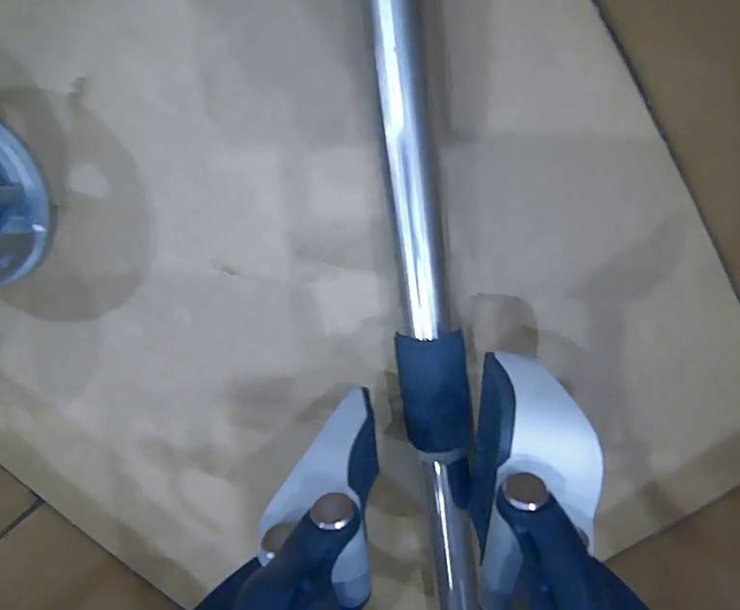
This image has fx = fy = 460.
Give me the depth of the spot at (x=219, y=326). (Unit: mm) ~136 mm
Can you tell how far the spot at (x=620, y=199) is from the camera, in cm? ~11.8 cm
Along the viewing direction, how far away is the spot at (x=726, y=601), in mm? ~103 mm
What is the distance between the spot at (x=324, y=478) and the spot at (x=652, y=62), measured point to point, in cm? ~11.8 cm
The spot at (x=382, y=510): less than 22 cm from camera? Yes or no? yes
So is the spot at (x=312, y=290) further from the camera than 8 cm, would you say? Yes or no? yes
